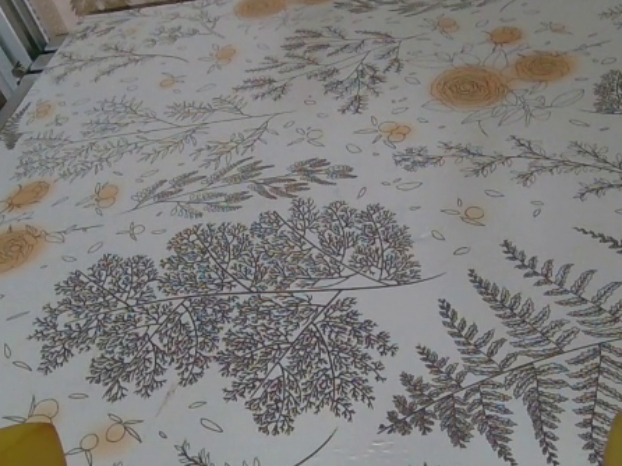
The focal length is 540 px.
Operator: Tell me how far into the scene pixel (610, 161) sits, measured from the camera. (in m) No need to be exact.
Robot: 0.23 metres
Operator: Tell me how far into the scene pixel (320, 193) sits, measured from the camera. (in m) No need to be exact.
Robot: 0.25 metres
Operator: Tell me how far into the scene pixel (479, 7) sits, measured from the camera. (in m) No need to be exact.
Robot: 0.34 metres
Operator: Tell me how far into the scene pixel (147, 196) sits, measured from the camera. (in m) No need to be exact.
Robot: 0.27 metres
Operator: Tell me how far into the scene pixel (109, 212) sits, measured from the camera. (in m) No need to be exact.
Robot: 0.26 metres
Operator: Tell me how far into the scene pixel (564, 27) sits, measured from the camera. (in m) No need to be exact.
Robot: 0.31 metres
